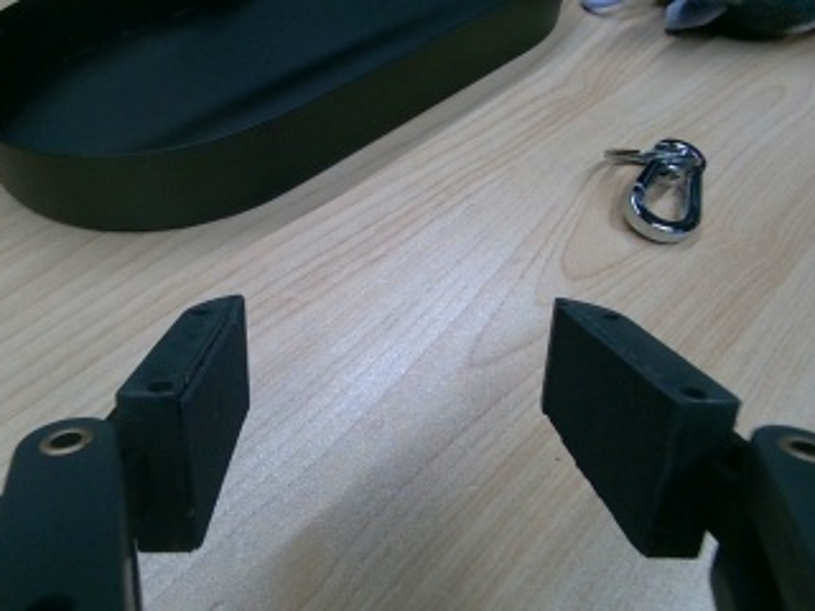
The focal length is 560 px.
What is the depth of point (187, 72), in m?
0.249
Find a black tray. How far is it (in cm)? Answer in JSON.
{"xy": [151, 110], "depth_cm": 23.1}
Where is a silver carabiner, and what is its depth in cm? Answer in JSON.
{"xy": [676, 161], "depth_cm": 18.8}
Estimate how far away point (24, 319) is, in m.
0.167
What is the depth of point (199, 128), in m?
0.221
